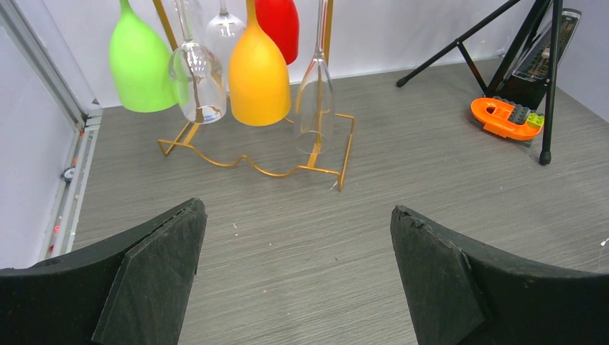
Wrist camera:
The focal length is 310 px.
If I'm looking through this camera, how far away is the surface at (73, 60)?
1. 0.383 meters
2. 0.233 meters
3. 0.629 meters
3.
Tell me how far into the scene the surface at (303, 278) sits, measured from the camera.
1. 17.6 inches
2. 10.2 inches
1.
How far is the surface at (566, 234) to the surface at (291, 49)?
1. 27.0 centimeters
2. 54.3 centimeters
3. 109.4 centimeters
2.
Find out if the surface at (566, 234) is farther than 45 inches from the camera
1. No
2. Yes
1.
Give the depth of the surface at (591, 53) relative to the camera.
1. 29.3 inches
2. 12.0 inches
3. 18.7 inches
1.
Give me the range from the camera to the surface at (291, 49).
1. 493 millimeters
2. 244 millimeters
1.
